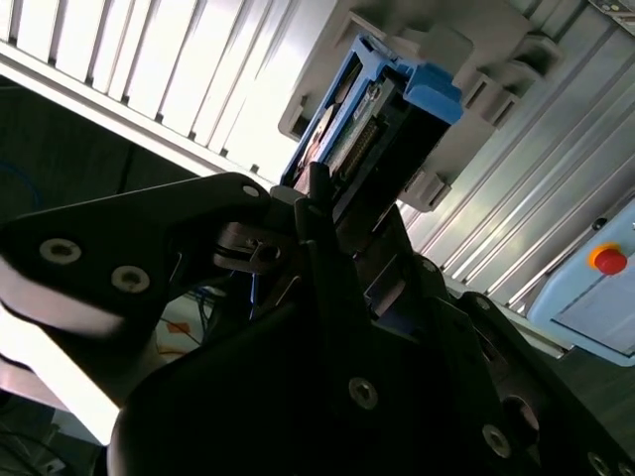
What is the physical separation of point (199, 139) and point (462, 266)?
1.210ft

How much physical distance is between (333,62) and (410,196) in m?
0.168

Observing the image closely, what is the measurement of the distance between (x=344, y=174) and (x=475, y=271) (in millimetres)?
442

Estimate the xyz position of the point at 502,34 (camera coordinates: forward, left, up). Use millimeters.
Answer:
(374, -179, 194)

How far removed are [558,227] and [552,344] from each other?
0.667ft

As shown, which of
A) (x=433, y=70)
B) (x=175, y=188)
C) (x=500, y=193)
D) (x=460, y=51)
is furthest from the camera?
(x=500, y=193)

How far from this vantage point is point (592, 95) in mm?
408

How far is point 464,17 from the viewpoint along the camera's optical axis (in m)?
0.369

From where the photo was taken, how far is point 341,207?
5.41 inches

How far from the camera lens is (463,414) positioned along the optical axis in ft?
0.237

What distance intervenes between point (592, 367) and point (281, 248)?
7.003 ft

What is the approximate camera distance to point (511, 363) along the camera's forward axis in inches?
4.11

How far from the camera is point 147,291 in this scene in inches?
2.76

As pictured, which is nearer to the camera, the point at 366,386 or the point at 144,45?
the point at 366,386

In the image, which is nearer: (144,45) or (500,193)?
(144,45)

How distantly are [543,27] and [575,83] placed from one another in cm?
7.1

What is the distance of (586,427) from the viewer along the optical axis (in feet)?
0.290

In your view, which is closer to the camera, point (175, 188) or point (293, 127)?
point (175, 188)

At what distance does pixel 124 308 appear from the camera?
0.065 m

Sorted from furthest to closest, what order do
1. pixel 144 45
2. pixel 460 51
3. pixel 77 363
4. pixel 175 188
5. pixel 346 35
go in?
pixel 144 45, pixel 346 35, pixel 460 51, pixel 175 188, pixel 77 363

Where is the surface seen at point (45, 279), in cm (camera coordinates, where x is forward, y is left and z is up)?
(6.4, 4.5, -0.7)

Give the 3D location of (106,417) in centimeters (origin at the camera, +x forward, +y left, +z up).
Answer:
(6.4, 3.5, -3.0)

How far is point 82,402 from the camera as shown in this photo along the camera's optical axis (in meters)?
0.068
